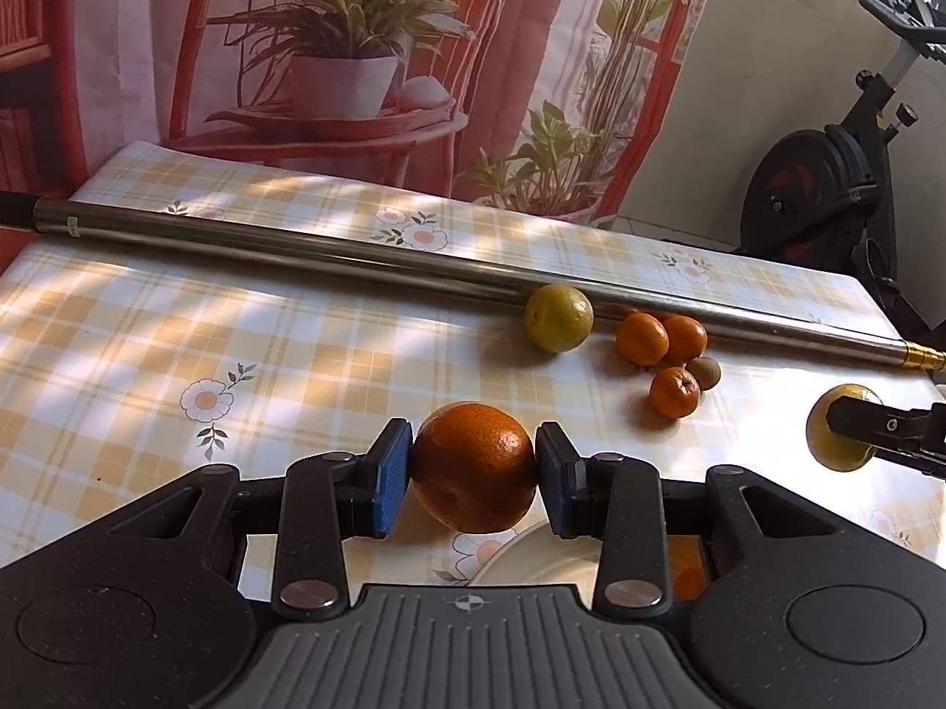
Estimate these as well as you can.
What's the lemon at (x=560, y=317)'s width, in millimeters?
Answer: ~47 mm.
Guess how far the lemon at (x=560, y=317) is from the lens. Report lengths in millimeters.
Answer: ~363 mm.
